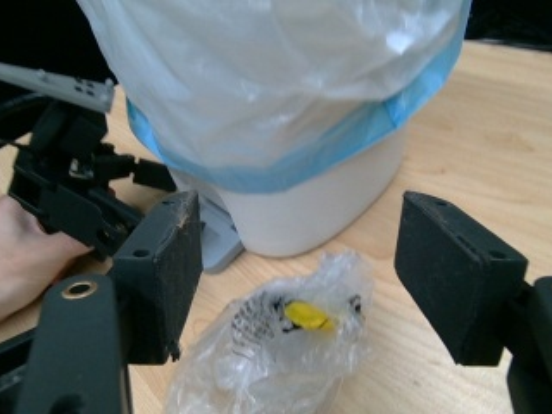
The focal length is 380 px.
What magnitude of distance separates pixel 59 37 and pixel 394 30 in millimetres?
1160

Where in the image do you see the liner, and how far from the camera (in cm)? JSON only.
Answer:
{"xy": [352, 133], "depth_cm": 21.5}

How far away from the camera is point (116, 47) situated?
0.595ft

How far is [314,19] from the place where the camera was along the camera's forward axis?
5.68 inches

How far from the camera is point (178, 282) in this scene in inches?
3.21

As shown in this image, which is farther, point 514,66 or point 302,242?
point 514,66

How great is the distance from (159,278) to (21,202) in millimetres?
218

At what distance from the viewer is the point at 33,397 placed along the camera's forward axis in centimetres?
4.6

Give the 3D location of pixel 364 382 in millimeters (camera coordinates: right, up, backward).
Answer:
(50, -99, -211)

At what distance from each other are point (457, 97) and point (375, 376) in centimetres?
30.0

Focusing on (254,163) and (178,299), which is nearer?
(178,299)

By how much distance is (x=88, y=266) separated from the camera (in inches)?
11.92

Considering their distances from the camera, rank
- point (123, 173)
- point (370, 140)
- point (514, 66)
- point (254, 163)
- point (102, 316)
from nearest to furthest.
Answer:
point (102, 316) < point (254, 163) < point (370, 140) < point (123, 173) < point (514, 66)

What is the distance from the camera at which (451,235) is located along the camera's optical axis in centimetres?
8.1

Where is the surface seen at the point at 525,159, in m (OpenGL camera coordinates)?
(0.205, 0.039, -0.311)

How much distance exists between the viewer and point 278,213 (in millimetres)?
238

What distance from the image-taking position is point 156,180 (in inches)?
13.50

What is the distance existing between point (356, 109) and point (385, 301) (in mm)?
124
